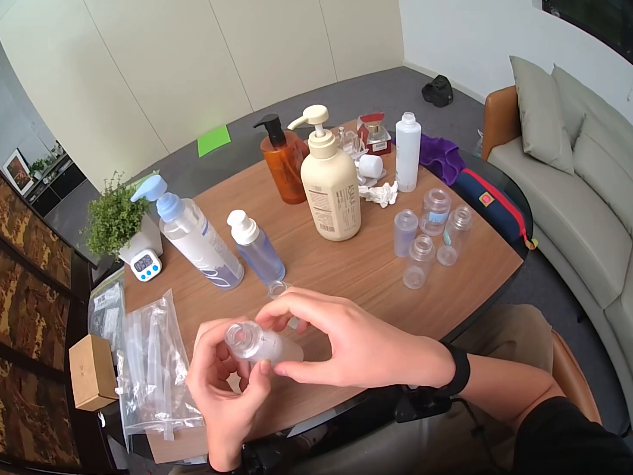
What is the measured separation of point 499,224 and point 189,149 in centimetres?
248.7

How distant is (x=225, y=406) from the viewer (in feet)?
0.68

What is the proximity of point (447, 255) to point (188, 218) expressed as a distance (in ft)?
1.36

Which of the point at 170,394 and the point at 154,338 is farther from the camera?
the point at 154,338

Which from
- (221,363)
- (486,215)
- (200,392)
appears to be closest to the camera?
(200,392)

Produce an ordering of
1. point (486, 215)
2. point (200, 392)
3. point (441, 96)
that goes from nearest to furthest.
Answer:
point (200, 392)
point (486, 215)
point (441, 96)

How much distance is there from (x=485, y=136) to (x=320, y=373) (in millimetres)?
1173

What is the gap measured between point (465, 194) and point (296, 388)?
0.48 m

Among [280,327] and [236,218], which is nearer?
[280,327]

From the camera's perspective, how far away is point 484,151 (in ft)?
3.18

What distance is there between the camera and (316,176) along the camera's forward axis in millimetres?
349

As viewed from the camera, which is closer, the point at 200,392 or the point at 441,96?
the point at 200,392

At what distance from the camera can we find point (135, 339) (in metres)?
0.41

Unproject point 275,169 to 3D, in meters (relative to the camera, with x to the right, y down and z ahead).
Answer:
(-0.078, -0.130, 0.493)

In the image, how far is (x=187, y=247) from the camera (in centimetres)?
34.9

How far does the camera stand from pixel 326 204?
38.5cm

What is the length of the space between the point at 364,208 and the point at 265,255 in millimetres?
221

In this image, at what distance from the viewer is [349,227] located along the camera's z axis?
0.44m

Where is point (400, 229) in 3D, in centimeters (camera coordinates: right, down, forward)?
(12.4, -1.2, 37.6)

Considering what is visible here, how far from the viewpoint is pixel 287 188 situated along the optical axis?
524 mm

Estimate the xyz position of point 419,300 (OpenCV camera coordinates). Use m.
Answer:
(0.161, 0.096, 0.382)

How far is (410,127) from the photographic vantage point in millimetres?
406

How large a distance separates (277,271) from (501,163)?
3.440 feet
